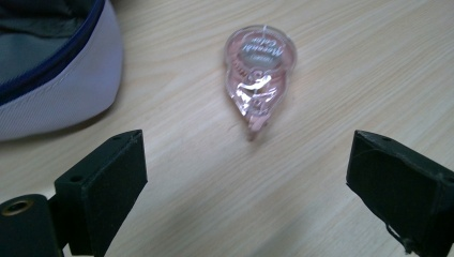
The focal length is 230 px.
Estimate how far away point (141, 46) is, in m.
0.18
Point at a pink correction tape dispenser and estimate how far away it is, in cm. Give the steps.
Location: (260, 50)
Edge pixels: (226, 82), (286, 82)
Apparent size = 286 − 226 = 60 px
True size ≈ 4.0 cm
Distance from the camera = focal length × true size / apparent size = 230 × 4.0 / 60 = 15.3 cm
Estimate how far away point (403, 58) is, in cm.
18.6
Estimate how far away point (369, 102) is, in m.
0.16
